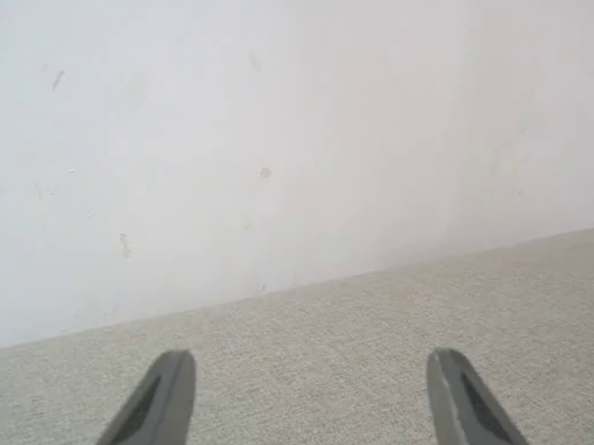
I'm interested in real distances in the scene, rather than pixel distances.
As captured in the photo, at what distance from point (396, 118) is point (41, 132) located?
301 millimetres

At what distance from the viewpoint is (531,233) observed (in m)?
0.69

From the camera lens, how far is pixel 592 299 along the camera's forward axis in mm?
356

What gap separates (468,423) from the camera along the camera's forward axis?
80 mm

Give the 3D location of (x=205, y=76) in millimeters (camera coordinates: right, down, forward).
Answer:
(-70, -111, 459)

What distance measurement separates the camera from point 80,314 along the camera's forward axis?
47.7cm

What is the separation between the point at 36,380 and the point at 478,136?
0.47 m

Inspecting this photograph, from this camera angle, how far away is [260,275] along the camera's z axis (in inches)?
21.27

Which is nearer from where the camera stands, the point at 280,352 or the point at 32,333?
the point at 280,352

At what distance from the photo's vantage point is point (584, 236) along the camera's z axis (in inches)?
18.25

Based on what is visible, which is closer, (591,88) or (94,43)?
(94,43)

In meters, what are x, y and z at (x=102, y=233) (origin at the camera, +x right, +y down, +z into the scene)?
(-0.153, 0.009, 0.465)

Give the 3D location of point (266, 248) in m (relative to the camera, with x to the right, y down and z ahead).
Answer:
(-0.029, 0.024, 0.533)

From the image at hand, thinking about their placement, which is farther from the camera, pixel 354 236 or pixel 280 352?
pixel 354 236

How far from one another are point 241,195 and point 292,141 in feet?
0.21

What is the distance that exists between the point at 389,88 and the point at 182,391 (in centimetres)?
47.7

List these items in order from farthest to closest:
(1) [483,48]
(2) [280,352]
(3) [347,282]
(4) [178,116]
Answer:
1. (1) [483,48]
2. (4) [178,116]
3. (3) [347,282]
4. (2) [280,352]

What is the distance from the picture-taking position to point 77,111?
1.407 feet

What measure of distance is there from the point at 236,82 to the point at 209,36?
0.04 metres

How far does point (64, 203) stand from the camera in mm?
445

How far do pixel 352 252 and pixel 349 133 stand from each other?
0.12m

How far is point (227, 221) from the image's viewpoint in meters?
0.51

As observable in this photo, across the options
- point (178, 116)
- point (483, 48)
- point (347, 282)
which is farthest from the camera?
point (483, 48)
